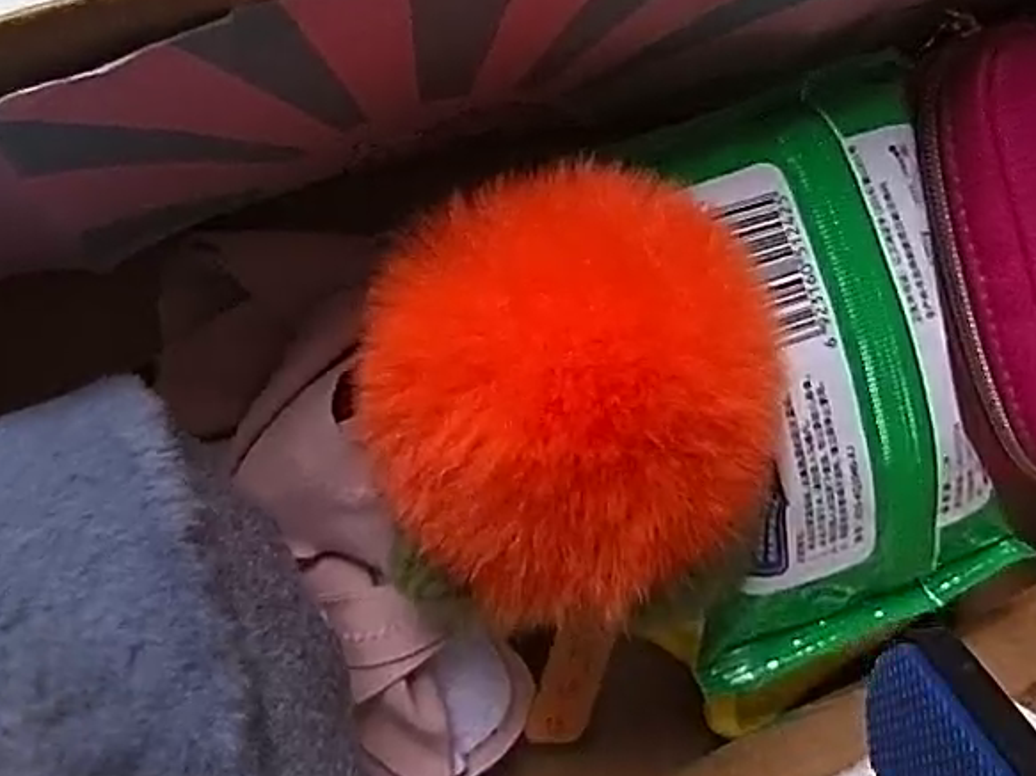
Operator: In camera terms, the target is the orange pompom at pixel (565, 384): what left/right, up/down and forward/back move should the green wipes pack at pixel (880, 528) make to get there? I need it in mm. Positive means right and down and forward. Return JSON.
Robot: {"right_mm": -66, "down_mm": -30, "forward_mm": -35}
Operator: Is the orange pompom narrow enough for the jaws at an opening of 130 mm? Return JSON.
Robot: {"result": true}
